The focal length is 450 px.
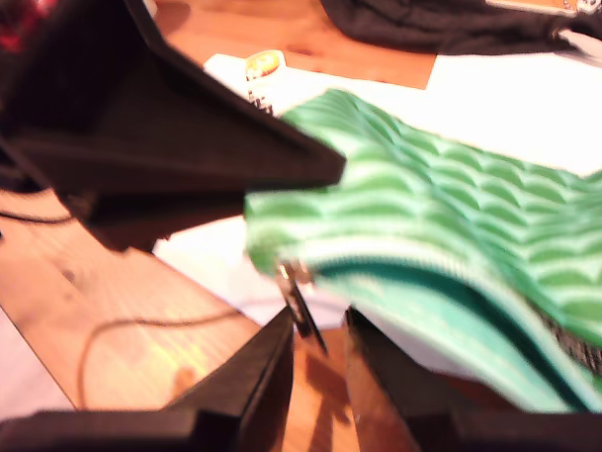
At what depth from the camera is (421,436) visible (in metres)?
0.067

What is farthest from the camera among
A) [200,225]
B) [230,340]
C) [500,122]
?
[500,122]

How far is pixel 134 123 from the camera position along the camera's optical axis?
12.8cm

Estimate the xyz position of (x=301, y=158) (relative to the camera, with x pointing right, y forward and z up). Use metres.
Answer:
(0.000, 0.128, 0.019)

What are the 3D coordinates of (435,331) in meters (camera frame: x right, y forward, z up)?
(0.030, 0.100, -0.024)

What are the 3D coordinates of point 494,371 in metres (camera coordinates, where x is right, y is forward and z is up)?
(0.042, 0.096, -0.031)

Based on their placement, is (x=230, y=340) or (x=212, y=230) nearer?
(x=230, y=340)

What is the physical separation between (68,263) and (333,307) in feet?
0.670

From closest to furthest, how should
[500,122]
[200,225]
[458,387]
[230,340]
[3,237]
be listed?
[200,225] < [458,387] < [230,340] < [500,122] < [3,237]

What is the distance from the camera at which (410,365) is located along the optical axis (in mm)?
94

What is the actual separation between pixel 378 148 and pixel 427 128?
0.187 meters

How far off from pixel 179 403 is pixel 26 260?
320 mm

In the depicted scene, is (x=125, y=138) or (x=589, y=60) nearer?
(x=125, y=138)

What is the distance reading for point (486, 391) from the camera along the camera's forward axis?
193mm

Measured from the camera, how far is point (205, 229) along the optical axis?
0.305m

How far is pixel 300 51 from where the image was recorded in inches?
16.69

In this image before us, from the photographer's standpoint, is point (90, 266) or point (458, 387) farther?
point (90, 266)

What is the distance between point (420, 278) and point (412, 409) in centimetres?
3.6

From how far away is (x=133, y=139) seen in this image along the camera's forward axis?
12.5cm

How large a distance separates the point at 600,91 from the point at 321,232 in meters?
0.260

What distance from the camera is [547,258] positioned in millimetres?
174

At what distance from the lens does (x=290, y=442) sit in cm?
20.1

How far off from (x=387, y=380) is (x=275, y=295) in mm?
169
